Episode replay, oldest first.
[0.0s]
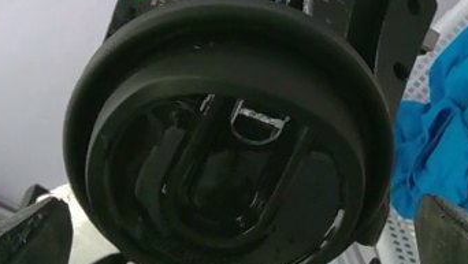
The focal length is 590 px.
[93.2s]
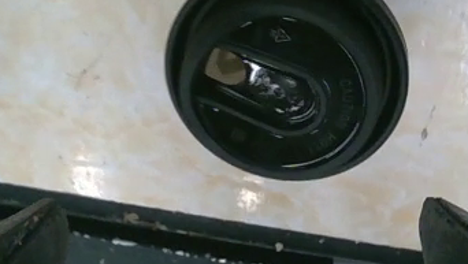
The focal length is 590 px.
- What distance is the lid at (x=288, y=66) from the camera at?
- Roughly 19.8 cm.
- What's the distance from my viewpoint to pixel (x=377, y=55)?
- Pixel (x=377, y=55) sits about 19.7 cm away.
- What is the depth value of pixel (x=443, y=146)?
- Close to 32.3 cm.
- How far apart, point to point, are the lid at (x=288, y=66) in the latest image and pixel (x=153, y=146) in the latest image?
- They're about 18.6 cm apart.
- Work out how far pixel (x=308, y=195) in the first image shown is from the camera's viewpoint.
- The camera is 14.4 cm from pixel (x=308, y=195) in the first image shown.
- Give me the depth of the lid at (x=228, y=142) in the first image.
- Around 13.9 cm.
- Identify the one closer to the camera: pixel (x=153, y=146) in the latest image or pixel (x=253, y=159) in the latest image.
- Pixel (x=253, y=159) in the latest image.
